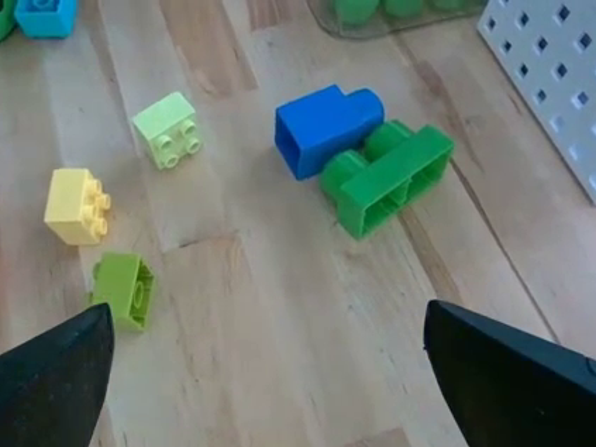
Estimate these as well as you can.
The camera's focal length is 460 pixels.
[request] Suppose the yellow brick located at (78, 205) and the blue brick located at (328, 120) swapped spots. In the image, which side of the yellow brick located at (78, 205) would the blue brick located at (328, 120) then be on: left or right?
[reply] left
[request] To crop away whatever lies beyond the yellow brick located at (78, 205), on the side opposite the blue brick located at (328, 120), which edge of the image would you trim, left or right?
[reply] left
